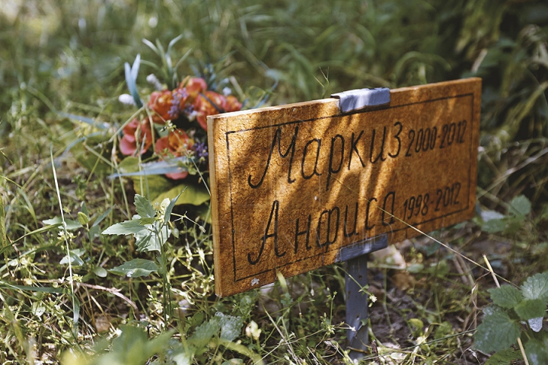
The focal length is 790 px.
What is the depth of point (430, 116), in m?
1.12
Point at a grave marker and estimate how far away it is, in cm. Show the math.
Position in the image: (338, 179)
Edge pixels: (212, 222), (477, 133)
Apparent size = sqrt((477 - 212)^2 + (222 - 133)^2) = 280 px
Physical size ≈ 36.7 cm
Depth = focal length * physical size / apparent size = 790 * 36.7 / 280 = 103.5 cm
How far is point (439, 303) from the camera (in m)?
1.23
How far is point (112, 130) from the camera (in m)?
1.31
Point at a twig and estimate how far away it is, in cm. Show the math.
Position in the image: (112, 292)
Edge pixels: (79, 283), (138, 308)
Apparent size = sqrt((138 - 79)^2 + (308 - 283)^2) = 64 px
Physical size ≈ 8.5 cm
Depth = focal length * physical size / apparent size = 790 * 8.5 / 64 = 104.9 cm
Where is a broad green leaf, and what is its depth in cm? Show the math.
Position in the image: (186, 195)
Edge pixels: (154, 199), (208, 194)
Apparent size = sqrt((208 - 154)^2 + (199 - 194)^2) = 54 px
Physical size ≈ 8.1 cm
Depth = focal length * physical size / apparent size = 790 * 8.1 / 54 = 118.5 cm
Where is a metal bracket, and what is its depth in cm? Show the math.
Position in the image: (355, 293)
Edge pixels: (354, 358), (363, 241)
Apparent size = sqrt((363 - 354)^2 + (358 - 241)^2) = 117 px
Physical size ≈ 16.4 cm
Depth = focal length * physical size / apparent size = 790 * 16.4 / 117 = 110.7 cm
